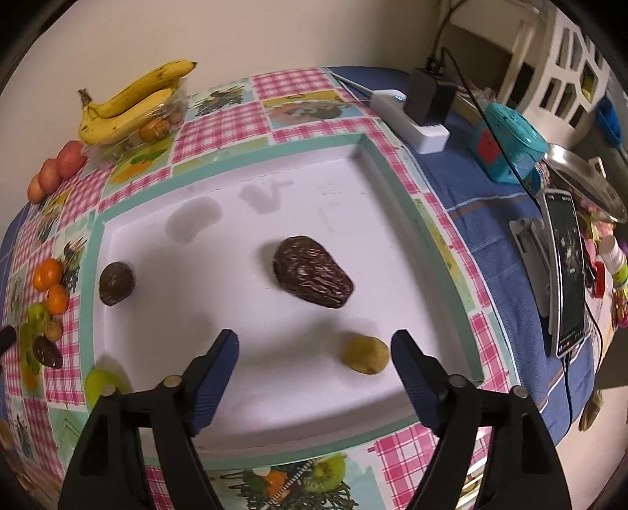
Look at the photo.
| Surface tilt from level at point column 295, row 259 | 9° |
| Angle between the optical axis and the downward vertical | 27° |
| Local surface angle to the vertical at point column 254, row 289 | 89° |
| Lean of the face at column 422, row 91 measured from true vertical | 0° |
